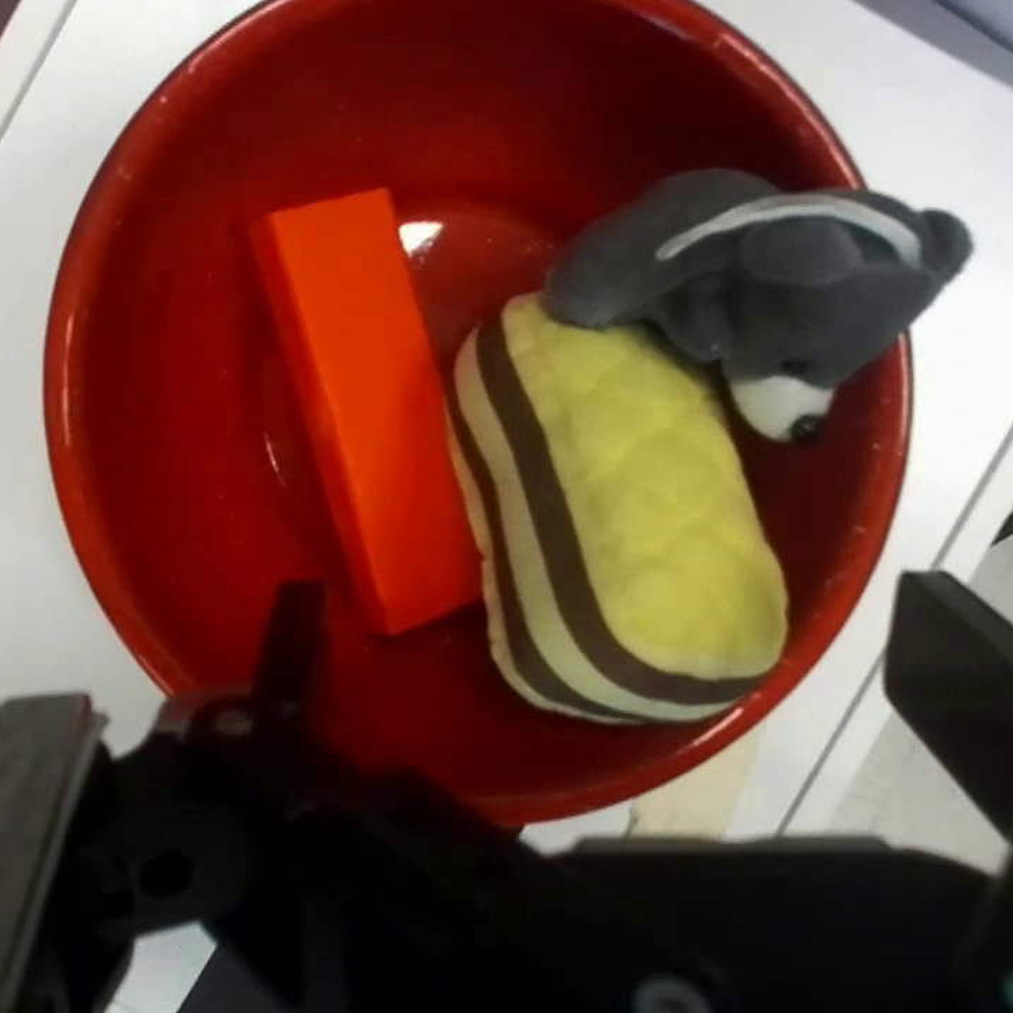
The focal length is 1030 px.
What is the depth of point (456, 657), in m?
0.234
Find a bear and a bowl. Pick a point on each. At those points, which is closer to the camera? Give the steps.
Bear: pixel (760, 283), depth ≈ 17.2 cm
Bowl: pixel (148, 464), depth ≈ 20.8 cm
Depths: 17.2 < 20.8
Closer: bear
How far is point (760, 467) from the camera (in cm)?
20.7
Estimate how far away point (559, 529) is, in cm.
18.5
